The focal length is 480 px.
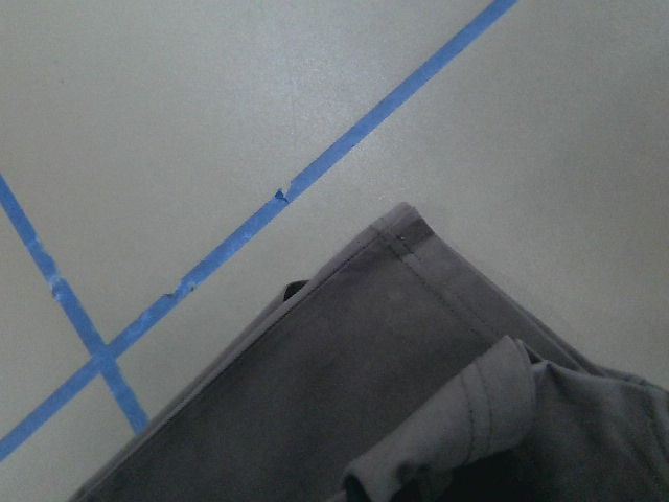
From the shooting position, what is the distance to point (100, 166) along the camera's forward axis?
30.0cm

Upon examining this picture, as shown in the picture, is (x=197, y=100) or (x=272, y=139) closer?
(x=272, y=139)

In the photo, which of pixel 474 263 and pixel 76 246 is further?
pixel 76 246

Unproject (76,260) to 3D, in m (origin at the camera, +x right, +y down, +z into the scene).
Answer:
(-0.150, 0.007, 0.280)

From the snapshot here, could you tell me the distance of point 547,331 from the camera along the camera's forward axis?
210mm

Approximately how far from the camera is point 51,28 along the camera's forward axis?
354 mm

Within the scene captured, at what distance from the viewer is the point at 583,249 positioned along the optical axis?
21.9 cm

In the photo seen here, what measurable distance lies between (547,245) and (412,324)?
72 mm

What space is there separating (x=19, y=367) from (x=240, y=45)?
22.9 cm

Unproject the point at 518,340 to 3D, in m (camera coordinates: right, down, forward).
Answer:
(0.075, 0.037, 0.198)

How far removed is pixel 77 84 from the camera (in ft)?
1.08

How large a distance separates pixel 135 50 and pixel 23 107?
8.9 centimetres

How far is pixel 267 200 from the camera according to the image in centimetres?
26.4

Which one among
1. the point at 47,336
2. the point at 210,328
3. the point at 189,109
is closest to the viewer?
the point at 210,328

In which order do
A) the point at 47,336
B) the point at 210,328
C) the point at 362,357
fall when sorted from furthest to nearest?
1. the point at 47,336
2. the point at 210,328
3. the point at 362,357

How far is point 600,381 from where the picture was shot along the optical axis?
0.19m

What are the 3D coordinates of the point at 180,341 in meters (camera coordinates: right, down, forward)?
(-0.080, 0.047, 0.248)

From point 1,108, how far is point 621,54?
0.39m

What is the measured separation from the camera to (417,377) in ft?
0.71

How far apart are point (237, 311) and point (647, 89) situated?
0.23m

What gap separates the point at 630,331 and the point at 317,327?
13.6 cm

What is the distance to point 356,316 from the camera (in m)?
0.23
